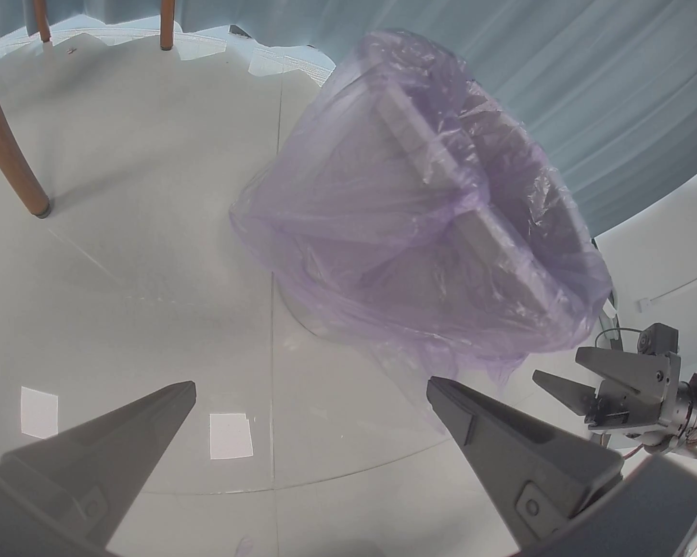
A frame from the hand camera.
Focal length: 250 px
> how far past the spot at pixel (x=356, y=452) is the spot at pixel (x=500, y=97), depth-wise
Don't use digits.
thirty centimetres
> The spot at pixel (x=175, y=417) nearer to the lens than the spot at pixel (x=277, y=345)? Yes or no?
yes
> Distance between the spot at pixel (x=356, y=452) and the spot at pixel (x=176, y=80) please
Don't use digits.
sixty-four centimetres
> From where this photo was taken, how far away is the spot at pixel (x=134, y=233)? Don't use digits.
twenty-one centimetres
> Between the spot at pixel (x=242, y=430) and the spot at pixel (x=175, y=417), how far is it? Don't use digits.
eighteen centimetres
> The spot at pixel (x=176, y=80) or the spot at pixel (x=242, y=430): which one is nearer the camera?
the spot at pixel (x=242, y=430)
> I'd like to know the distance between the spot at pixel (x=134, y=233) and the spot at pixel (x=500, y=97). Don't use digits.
ninety centimetres
